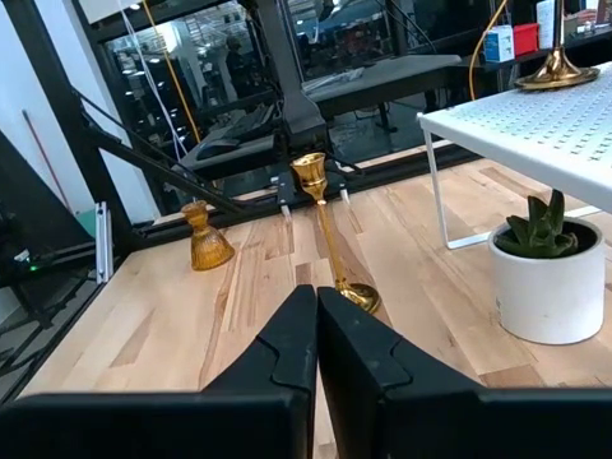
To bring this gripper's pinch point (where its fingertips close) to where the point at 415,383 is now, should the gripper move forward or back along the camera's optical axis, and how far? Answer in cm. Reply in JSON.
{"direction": "back", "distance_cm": 5.0}

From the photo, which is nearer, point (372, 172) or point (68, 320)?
point (68, 320)

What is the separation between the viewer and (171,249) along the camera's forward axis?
0.73 m

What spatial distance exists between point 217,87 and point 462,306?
11.308 ft

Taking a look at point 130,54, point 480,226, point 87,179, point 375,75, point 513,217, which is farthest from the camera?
point 130,54

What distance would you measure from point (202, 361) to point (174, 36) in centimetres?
355.4

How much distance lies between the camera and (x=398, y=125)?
3578 millimetres

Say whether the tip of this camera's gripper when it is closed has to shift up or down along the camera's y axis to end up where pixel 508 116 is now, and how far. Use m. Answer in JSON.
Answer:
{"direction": "up", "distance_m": 0.113}

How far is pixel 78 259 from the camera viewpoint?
2.512 feet

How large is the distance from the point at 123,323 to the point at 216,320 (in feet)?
0.47

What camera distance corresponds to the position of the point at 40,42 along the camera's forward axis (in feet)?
2.10

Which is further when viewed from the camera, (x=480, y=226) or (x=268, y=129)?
(x=268, y=129)

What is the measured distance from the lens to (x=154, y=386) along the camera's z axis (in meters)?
0.39

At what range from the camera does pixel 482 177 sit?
671 millimetres

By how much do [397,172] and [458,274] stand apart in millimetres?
355

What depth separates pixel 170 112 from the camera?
345.4 cm

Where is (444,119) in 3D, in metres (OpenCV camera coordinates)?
(0.133, -0.107, 0.408)

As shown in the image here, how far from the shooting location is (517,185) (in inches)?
24.19

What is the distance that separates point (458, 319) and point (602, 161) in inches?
7.74

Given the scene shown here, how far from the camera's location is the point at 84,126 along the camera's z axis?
0.70 metres

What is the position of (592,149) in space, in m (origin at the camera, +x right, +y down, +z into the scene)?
(0.160, -0.045, 0.239)

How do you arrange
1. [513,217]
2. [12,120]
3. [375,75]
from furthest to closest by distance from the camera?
[12,120] > [375,75] > [513,217]

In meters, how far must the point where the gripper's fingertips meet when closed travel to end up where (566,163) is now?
0.19

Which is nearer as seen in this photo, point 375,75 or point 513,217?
point 513,217

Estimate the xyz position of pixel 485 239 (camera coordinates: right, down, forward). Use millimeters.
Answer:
(209, 11, 496)

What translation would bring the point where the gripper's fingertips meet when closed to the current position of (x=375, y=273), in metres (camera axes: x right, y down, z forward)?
(0.076, 0.032, 0.378)

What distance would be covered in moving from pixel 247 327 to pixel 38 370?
26.2 centimetres
